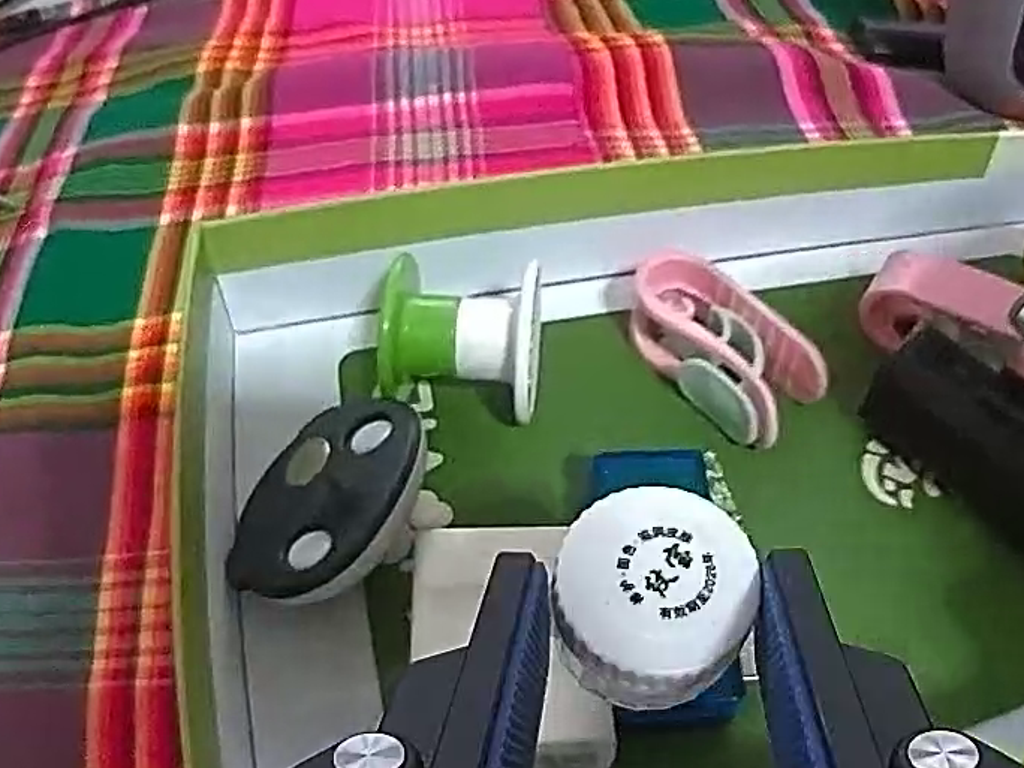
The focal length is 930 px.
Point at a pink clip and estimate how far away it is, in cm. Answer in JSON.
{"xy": [683, 292], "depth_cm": 21.0}
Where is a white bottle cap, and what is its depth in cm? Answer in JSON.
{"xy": [657, 583], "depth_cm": 11.2}
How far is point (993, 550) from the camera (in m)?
0.183
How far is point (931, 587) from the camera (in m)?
0.176
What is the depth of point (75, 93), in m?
0.273
